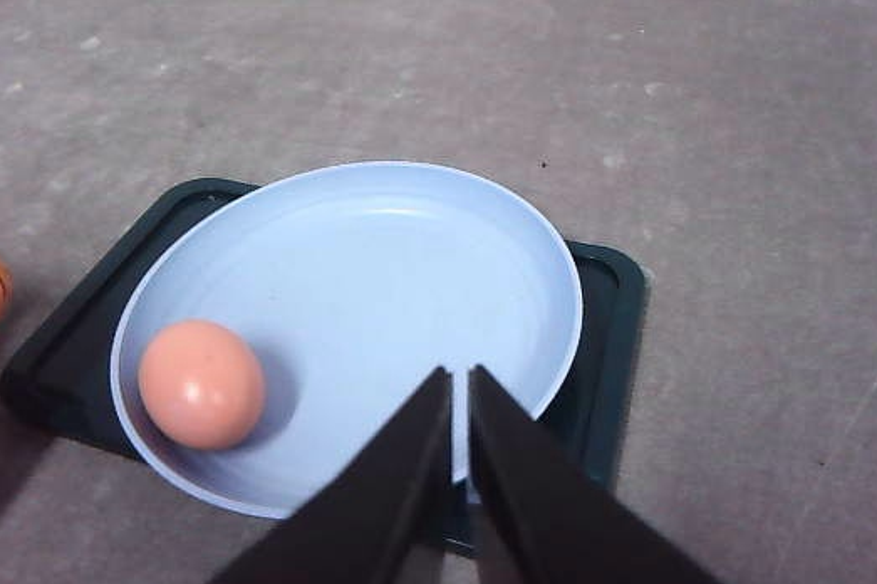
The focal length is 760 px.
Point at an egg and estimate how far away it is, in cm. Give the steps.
Position in the image: (202, 383)
Endpoints: (202, 321), (202, 450)
Size in pixels = 450 - 321 = 129 px
Physical size ≈ 4.9 cm
Depth = focal length * physical size / size in pixels = 760 * 4.9 / 129 = 28.9 cm
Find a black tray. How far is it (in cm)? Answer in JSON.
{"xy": [611, 311], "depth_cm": 35.3}
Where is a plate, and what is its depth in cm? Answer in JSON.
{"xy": [408, 242], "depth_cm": 38.4}
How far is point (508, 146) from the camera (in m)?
0.463
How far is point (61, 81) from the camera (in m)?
0.548
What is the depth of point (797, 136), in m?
0.457
